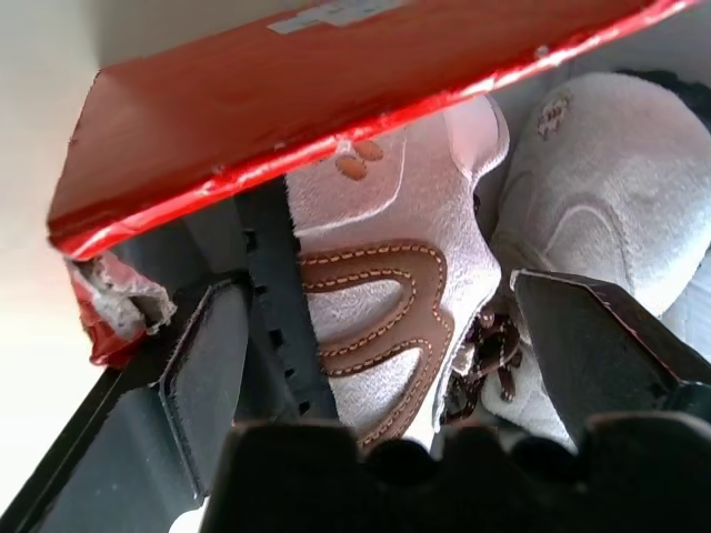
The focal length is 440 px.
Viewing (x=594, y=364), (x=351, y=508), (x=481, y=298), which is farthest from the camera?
(x=481, y=298)

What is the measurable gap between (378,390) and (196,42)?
0.10 metres

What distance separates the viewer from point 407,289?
9.9 centimetres

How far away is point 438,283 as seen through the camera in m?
0.10

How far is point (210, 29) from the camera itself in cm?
11.1

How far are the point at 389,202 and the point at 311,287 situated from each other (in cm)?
2.4

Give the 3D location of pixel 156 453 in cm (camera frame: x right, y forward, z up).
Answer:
(-2.8, 6.3, -2.7)

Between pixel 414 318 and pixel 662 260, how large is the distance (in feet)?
0.23

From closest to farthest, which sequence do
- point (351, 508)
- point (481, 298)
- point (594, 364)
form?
point (351, 508) < point (594, 364) < point (481, 298)

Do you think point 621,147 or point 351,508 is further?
point 621,147

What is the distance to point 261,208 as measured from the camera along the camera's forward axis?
0.284 feet

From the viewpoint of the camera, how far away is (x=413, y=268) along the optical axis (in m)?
0.10

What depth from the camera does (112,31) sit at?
0.10m

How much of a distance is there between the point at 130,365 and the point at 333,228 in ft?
0.15

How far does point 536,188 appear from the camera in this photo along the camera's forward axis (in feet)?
0.43

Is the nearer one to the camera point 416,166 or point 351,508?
point 351,508

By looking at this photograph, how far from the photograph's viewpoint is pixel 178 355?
64 millimetres

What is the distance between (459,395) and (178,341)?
0.10m

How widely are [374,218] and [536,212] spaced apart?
0.204ft

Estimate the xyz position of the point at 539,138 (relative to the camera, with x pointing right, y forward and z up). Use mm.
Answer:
(58, 133, 39)

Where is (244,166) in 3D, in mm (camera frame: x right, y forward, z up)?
(-13, 53, 12)

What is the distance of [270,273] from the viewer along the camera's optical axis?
9.0cm

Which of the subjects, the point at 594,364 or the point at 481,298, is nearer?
the point at 594,364
